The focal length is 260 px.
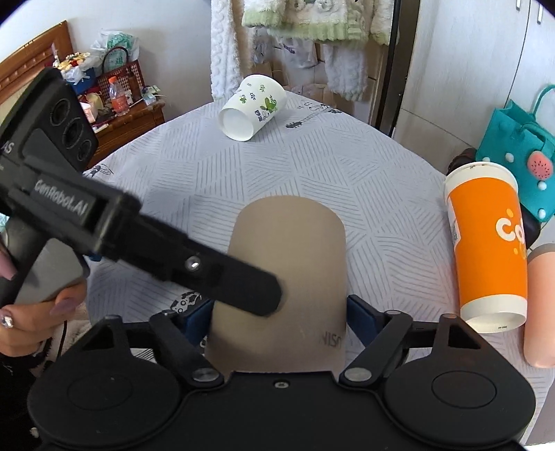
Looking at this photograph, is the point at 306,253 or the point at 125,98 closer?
the point at 306,253

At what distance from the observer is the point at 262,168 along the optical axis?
0.886ft

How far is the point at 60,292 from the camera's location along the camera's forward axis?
0.303 feet

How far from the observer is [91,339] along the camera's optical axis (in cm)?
6.3

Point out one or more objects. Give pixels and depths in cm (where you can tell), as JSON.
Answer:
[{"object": "plain tan paper cup", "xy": [287, 277], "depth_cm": 10.6}, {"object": "teal bag", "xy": [520, 146]}, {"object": "orange paper cup", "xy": [489, 243], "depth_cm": 14.5}, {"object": "tablecloth", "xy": [312, 166], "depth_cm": 27.2}, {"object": "peach bottle", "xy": [541, 308]}, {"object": "white leaf-print cup", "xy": [251, 107], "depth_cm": 27.0}]

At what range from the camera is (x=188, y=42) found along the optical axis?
3.222ft

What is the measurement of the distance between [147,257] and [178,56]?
1433mm

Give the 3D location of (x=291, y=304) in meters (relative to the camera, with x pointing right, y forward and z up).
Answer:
(0.005, 0.100, -0.025)

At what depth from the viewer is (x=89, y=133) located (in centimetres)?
14.0

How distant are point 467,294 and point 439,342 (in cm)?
12.8

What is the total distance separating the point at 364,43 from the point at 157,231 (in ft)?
2.780

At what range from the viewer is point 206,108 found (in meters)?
0.357

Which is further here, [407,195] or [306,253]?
[407,195]

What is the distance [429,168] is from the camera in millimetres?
276

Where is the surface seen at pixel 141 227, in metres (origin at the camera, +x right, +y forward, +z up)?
(-0.041, 0.069, 0.005)

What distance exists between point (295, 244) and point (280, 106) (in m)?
0.262

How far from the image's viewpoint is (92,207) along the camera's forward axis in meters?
0.057

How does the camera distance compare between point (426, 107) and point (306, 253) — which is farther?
point (426, 107)
